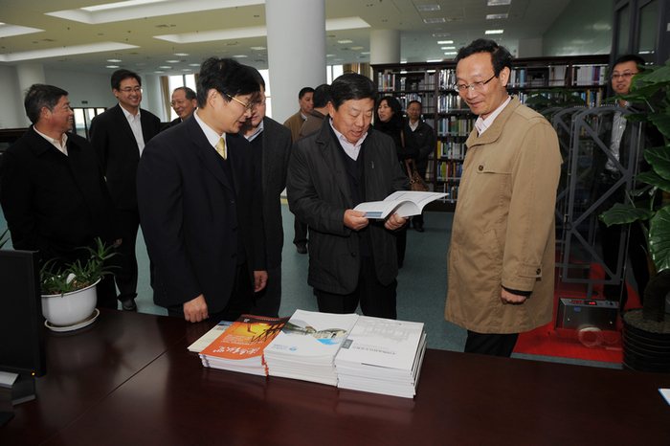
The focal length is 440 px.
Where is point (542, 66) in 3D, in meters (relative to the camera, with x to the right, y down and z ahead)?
(3.14, -2.37, 6.67)

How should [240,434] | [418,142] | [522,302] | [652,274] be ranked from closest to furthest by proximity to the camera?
1. [240,434]
2. [522,302]
3. [652,274]
4. [418,142]

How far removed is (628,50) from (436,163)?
9.52 feet

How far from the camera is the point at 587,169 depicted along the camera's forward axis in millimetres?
3268

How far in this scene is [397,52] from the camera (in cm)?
1270

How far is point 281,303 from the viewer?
360 cm

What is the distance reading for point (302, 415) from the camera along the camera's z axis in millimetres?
1042

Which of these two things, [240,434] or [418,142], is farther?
[418,142]

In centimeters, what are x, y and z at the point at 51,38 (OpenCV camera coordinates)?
(-811, -527, 1258)

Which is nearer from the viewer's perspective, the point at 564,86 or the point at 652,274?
the point at 652,274

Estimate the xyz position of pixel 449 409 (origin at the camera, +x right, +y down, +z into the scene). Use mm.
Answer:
(274, 446, 1056)

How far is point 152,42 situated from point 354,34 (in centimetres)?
614

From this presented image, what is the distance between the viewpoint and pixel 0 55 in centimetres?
1598

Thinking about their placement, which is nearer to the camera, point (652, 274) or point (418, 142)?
point (652, 274)

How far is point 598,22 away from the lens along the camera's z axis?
6.95 m

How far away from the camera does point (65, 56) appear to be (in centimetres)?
1534

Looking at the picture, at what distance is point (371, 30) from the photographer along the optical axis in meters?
12.4

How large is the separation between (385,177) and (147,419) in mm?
1455

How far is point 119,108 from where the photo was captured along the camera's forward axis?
3422 mm

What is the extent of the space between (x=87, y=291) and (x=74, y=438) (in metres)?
0.66

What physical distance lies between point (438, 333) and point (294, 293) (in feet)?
4.39

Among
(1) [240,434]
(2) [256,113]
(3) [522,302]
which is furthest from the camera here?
(2) [256,113]

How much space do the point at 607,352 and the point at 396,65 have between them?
5.43 metres
